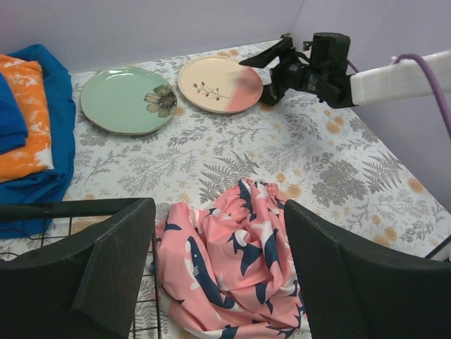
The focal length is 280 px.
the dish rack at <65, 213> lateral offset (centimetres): 23.3 left
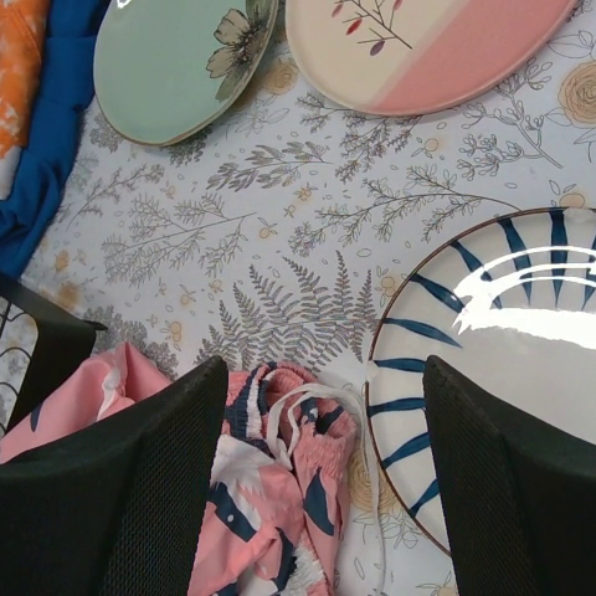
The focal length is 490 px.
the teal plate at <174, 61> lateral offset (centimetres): 13.3 left
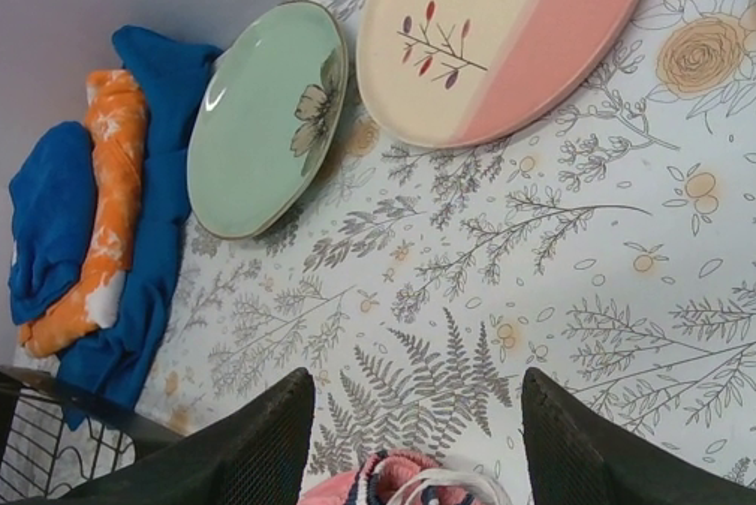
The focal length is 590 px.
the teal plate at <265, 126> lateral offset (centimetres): 12.8 left
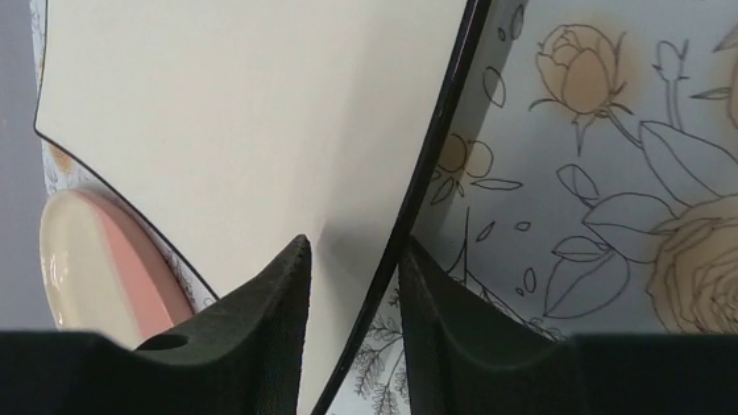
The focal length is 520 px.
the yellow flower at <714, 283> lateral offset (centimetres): 7.2 right
